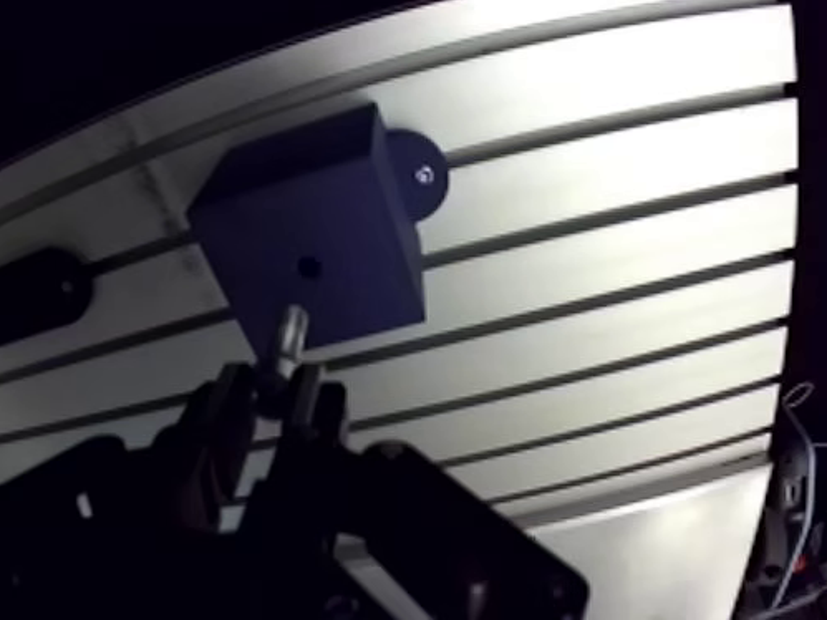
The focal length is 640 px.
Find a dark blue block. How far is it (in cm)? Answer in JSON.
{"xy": [299, 217], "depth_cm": 23.1}
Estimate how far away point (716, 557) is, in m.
0.476
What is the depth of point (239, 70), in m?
0.263
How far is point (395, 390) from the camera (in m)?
0.372
